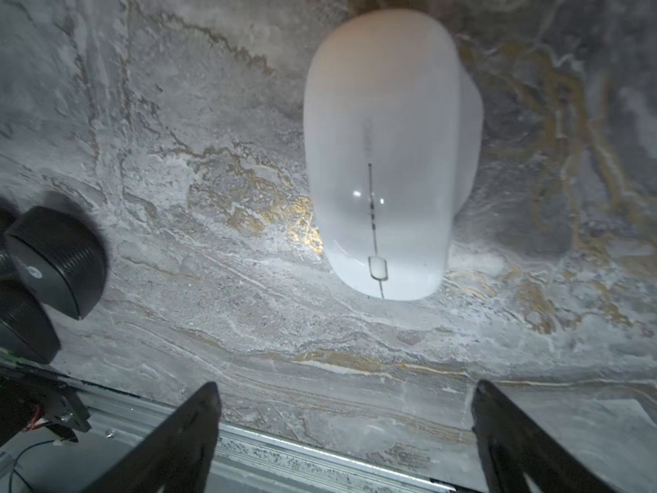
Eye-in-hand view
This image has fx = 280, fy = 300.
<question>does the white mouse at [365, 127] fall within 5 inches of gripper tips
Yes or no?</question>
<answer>yes</answer>
